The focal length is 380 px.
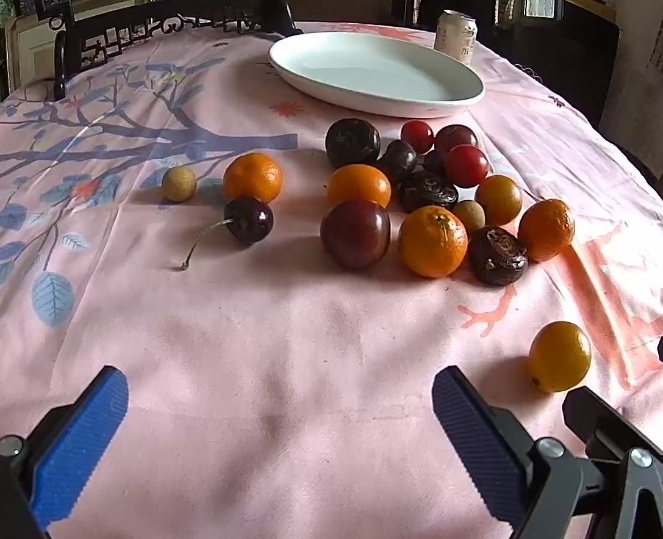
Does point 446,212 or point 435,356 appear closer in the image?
point 435,356

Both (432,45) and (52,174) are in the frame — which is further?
(432,45)

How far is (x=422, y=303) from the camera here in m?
0.202

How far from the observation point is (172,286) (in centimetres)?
19.1

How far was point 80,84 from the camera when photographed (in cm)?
40.3

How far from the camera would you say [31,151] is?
282mm

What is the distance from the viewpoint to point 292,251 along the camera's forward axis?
0.219 m

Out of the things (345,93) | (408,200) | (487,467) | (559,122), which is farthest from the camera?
(559,122)

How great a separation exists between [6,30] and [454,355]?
171.1 centimetres

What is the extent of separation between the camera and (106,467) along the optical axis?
0.121 metres

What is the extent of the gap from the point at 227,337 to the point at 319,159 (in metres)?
0.169

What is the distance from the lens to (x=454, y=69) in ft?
1.414

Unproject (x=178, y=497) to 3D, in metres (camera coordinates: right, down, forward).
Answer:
(-0.057, 0.092, 0.120)

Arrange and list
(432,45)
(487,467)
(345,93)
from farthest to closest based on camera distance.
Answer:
(432,45) > (345,93) > (487,467)

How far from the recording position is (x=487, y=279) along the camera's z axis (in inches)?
8.37

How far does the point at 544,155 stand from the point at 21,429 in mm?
483

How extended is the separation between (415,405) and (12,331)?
0.712 feet

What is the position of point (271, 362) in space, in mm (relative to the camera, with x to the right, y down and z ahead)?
(-27, 44, 169)

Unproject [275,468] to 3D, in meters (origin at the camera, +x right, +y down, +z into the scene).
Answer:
(-0.020, 0.080, 0.135)

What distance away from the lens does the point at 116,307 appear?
0.176 meters

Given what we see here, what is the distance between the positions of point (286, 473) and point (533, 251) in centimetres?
19.9

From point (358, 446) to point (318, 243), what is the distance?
4.78 inches

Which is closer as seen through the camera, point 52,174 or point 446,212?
point 446,212
